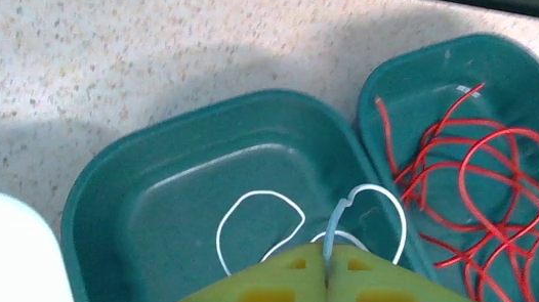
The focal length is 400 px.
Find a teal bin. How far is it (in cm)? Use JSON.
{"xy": [148, 204], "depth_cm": 26.0}
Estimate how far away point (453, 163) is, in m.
0.31
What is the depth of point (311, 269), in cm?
7.7
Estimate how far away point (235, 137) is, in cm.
27.0
